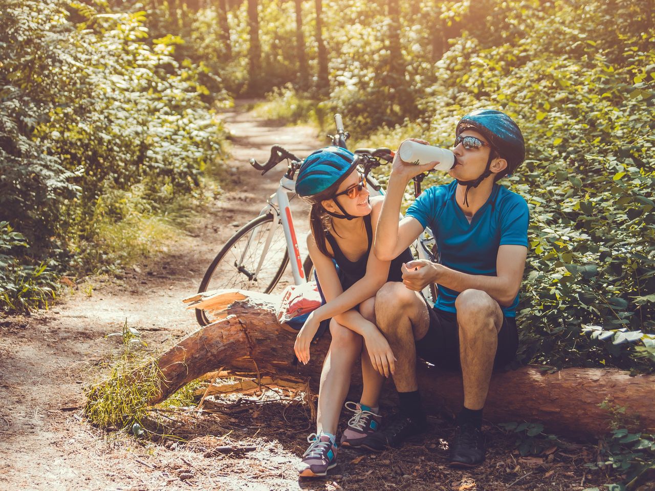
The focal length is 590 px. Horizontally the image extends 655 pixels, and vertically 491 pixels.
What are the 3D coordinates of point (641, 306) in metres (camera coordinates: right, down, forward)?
(1.60, 0.31, 3.00)

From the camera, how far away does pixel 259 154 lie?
11.8m

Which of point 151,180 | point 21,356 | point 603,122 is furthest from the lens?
point 151,180

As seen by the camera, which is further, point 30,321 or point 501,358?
point 30,321

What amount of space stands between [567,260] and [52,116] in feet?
17.8

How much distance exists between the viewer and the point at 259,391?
3.58 meters

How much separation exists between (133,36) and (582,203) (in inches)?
278

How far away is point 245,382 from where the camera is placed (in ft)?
11.7

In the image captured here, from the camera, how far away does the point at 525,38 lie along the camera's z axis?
9.77 meters

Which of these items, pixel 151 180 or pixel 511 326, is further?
pixel 151 180

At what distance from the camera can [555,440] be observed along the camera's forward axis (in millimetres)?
2697

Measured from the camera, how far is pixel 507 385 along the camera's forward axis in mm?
2861

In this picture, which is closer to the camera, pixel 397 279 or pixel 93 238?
pixel 397 279

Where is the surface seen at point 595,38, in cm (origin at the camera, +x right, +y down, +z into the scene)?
(345, -267, 759)

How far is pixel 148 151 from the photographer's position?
766 cm

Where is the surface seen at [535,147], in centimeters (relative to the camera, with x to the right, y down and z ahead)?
(180, -85, 510)

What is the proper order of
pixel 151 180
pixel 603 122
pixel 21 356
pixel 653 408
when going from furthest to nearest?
pixel 151 180 > pixel 603 122 > pixel 21 356 > pixel 653 408

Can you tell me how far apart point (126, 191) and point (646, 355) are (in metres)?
6.29

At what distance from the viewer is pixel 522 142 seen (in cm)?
286

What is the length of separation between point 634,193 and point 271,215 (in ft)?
7.87

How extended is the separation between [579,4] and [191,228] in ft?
20.5

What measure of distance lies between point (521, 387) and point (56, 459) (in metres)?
2.24

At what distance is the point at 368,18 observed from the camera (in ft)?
73.7
